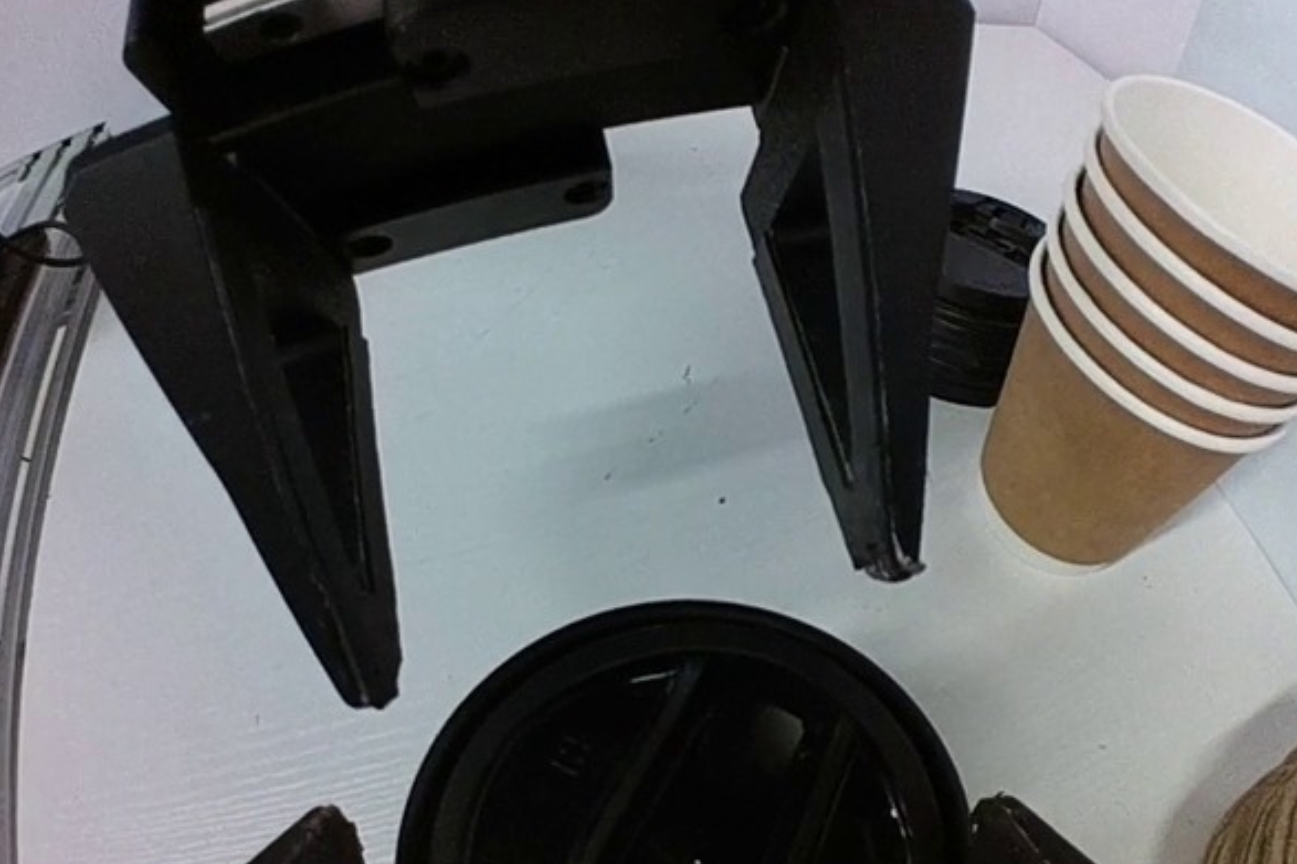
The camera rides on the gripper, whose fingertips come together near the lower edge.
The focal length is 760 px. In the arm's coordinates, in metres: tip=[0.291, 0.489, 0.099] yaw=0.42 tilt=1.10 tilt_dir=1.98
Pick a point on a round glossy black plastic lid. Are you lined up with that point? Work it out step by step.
Round glossy black plastic lid: at (681, 825)
Going straight down, the gripper lands at: (664, 859)
Offset right in the image ~ 0.002 m
Offset up in the image ~ 0.005 m
Image right, in the arm's axes = (cos(yaw), sin(yaw)) = (cos(0.42), sin(0.42)) = (0.913, 0.408)
Image up, in the arm's axes = (-sin(yaw), cos(yaw)) = (-0.408, 0.913)
Move = offset right * image right + offset up * image up = 0.002 * (0.913, 0.408) + 0.005 * (-0.408, 0.913) = (0.000, 0.005) m
Goal = tip + move = (0.291, 0.489) + (0.000, 0.005) = (0.291, 0.494) m
Distance to move = sqrt(0.000**2 + 0.005**2) = 0.005 m
Lined up (within 0.02 m)? 0.005 < 0.02, so yes
